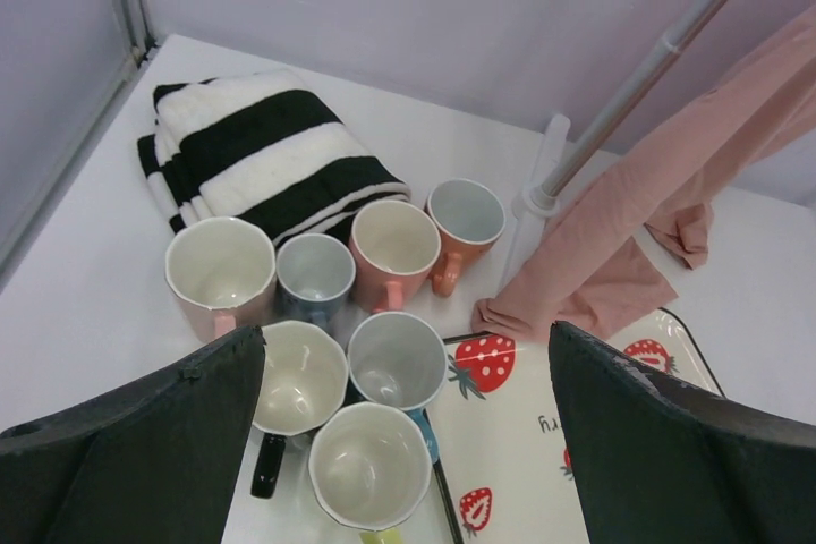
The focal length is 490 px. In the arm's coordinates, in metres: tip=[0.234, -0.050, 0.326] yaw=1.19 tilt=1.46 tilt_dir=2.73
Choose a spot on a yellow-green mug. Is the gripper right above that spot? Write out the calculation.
Yellow-green mug: at (372, 469)
Going straight down, the gripper lands at: (326, 479)
Gap right in the picture ≈ 0.035 m
Gap up in the picture ≈ 0.010 m
Picture right, in the arm's axes = (cos(yaw), sin(yaw)) = (cos(1.19), sin(1.19)) = (0.372, 0.928)
Picture up, in the arm's axes = (-sin(yaw), cos(yaw)) = (-0.928, 0.372)
Move = gap right × picture right + gap up × picture up = 0.035 × (0.372, 0.928) + 0.010 × (-0.928, 0.372) = (0.004, 0.036) m
Goal = tip + move = (0.234, -0.050) + (0.004, 0.036) = (0.238, -0.014) m
Distance to move = √(0.004² + 0.036²) = 0.036 m
Lined up (within 0.02 m)? 0.036 ≥ 0.02, so no
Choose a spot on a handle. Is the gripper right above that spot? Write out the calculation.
Handle: at (274, 442)
Going straight down, the gripper lands at: (326, 479)
Gap right in the picture ≈ -0.038 m
Gap up in the picture ≈ 0.018 m
Picture right, in the arm's axes = (cos(yaw), sin(yaw)) = (cos(1.19), sin(1.19)) = (0.372, 0.928)
Picture up, in the arm's axes = (-sin(yaw), cos(yaw)) = (-0.928, 0.372)
Move = gap right × picture right + gap up × picture up = -0.038 × (0.372, 0.928) + 0.018 × (-0.928, 0.372) = (-0.031, -0.029) m
Goal = tip + move = (0.234, -0.050) + (-0.031, -0.029) = (0.203, -0.079) m
Distance to move = √((-0.031)² + (-0.029)²) = 0.042 m
Lined up (within 0.02 m)? 0.042 ≥ 0.02, so no
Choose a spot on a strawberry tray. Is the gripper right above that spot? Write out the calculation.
Strawberry tray: at (504, 476)
Going straight down, the gripper lands at: (326, 479)
Gap right in the picture ≈ 0.170 m
Gap up in the picture ≈ 0.021 m
Picture right, in the arm's axes = (cos(yaw), sin(yaw)) = (cos(1.19), sin(1.19)) = (0.372, 0.928)
Picture up, in the arm's axes = (-sin(yaw), cos(yaw)) = (-0.928, 0.372)
Move = gap right × picture right + gap up × picture up = 0.170 × (0.372, 0.928) + 0.021 × (-0.928, 0.372) = (0.044, 0.166) m
Goal = tip + move = (0.234, -0.050) + (0.044, 0.166) = (0.278, 0.116) m
Distance to move = √(0.044² + 0.166²) = 0.172 m
Lined up (within 0.02 m)? 0.172 ≥ 0.02, so no
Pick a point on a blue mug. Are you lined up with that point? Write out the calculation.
Blue mug: at (314, 260)
Going straight down, the gripper lands at: (326, 479)
Gap right in the picture ≈ -0.025 m
Gap up in the picture ≈ 0.185 m
Picture right, in the arm's axes = (cos(yaw), sin(yaw)) = (cos(1.19), sin(1.19)) = (0.372, 0.928)
Picture up, in the arm's axes = (-sin(yaw), cos(yaw)) = (-0.928, 0.372)
Move = gap right × picture right + gap up × picture up = -0.025 × (0.372, 0.928) + 0.185 × (-0.928, 0.372) = (-0.181, 0.046) m
Goal = tip + move = (0.234, -0.050) + (-0.181, 0.046) = (0.053, -0.004) m
Distance to move = √((-0.181)² + 0.046²) = 0.187 m
Lined up (within 0.02 m)? 0.187 ≥ 0.02, so no
